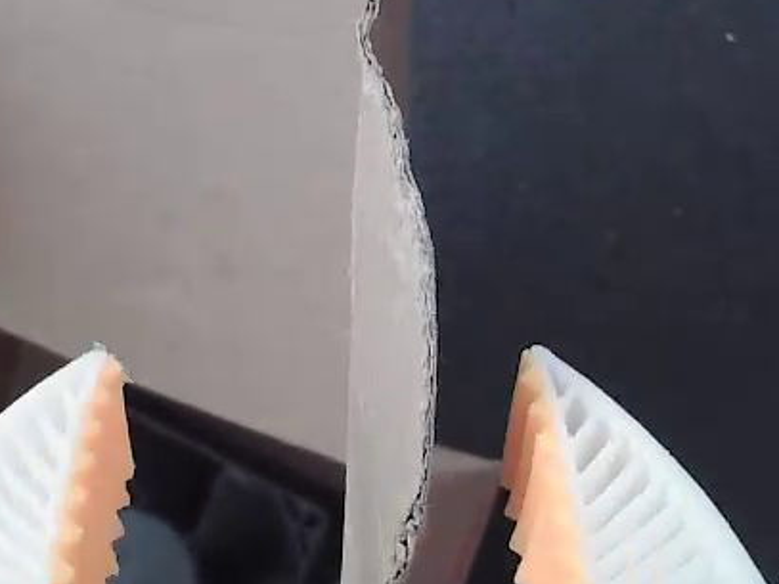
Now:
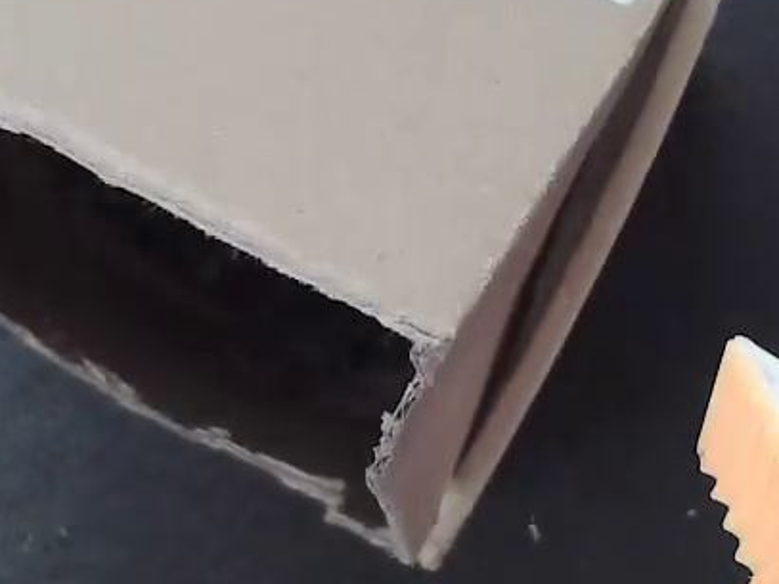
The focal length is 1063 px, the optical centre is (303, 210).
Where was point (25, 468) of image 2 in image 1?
out of view
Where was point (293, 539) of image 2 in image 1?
out of view
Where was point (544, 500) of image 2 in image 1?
out of view
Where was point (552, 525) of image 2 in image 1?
out of view
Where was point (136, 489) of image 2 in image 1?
out of view
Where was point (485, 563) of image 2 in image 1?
out of view
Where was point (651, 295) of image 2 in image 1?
out of view
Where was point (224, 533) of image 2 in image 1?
out of view
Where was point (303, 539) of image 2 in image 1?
out of view
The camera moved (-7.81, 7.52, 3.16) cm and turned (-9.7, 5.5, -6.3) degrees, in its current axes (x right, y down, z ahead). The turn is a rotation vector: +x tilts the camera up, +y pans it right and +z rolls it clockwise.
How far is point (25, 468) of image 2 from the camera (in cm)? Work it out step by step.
In image 1: out of view, so can't triangulate
Depth ≈ 30.7 cm
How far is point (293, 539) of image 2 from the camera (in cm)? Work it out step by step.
In image 1: out of view, so can't triangulate
Depth ≈ 28.4 cm
